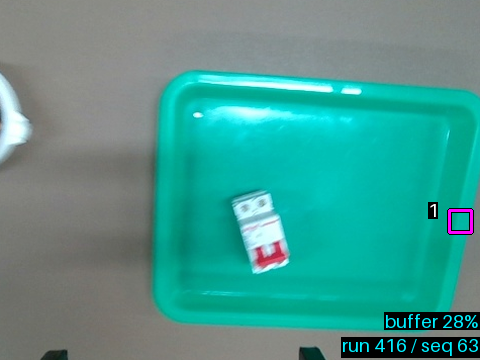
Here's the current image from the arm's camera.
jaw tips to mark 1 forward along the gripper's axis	25 centimetres
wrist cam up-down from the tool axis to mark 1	up 2 centimetres
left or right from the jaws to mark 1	right
